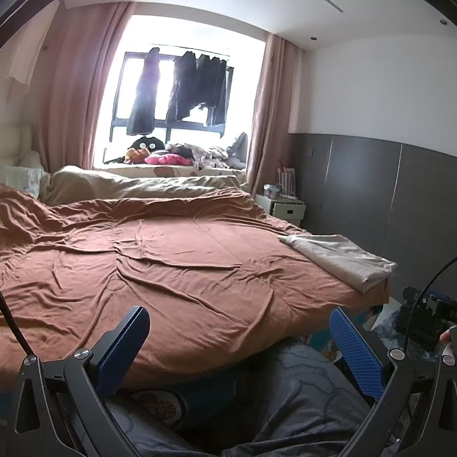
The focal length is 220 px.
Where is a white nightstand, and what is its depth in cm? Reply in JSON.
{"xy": [289, 210], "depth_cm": 195.4}
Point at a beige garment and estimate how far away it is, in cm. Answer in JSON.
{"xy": [362, 270], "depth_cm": 61.9}
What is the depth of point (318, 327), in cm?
50.3
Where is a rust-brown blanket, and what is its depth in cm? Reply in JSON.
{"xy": [223, 291], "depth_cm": 52.6}
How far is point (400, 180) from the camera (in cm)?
122.4
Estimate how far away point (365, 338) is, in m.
0.09
